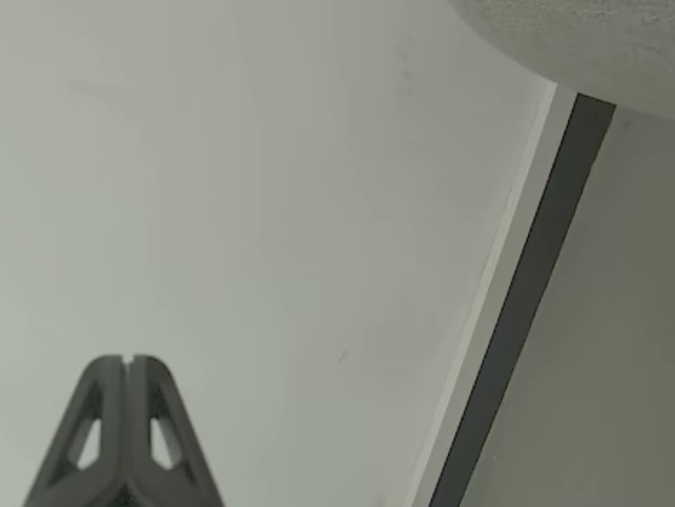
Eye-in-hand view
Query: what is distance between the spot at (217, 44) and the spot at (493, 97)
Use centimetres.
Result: about 25.6 centimetres
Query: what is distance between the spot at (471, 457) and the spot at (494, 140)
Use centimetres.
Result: about 35.9 centimetres
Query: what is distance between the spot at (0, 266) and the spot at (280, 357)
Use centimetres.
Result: about 29.7 centimetres
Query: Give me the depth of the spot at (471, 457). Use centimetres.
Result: about 84.5 centimetres
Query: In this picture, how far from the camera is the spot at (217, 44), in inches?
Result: about 23.7 inches
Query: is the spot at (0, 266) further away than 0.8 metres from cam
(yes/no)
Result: no
